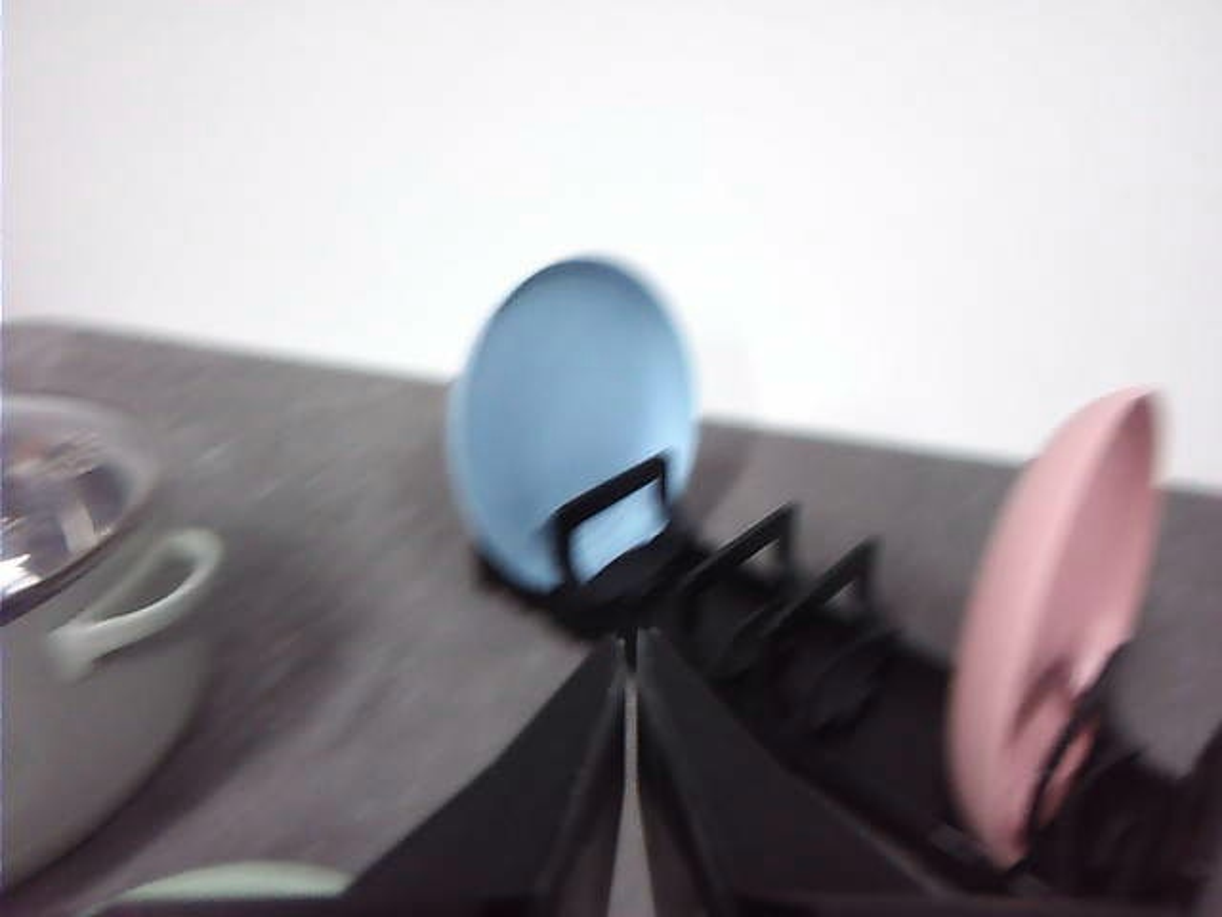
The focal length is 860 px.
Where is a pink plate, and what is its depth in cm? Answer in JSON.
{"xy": [1079, 616], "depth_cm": 43.1}
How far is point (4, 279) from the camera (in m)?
0.98
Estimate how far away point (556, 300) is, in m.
0.51
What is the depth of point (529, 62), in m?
0.69
